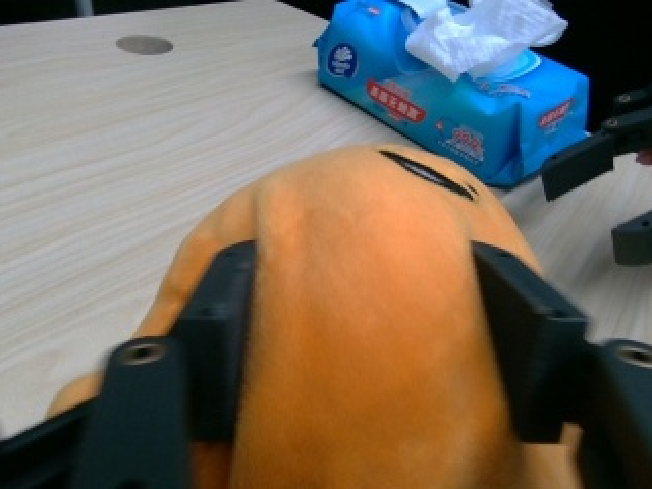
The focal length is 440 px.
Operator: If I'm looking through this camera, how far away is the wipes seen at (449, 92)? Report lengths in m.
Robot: It's roughly 0.307m from the lens.
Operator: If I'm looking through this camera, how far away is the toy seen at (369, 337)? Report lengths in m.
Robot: It's roughly 0.084m from the lens.
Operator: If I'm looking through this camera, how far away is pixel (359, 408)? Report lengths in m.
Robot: It's roughly 0.080m from the lens.
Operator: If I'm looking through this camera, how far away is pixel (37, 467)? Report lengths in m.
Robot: It's roughly 0.062m from the lens.
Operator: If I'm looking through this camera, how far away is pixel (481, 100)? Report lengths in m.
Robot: It's roughly 0.295m from the lens.
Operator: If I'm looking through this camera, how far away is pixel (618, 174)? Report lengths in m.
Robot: It's roughly 0.368m from the lens.
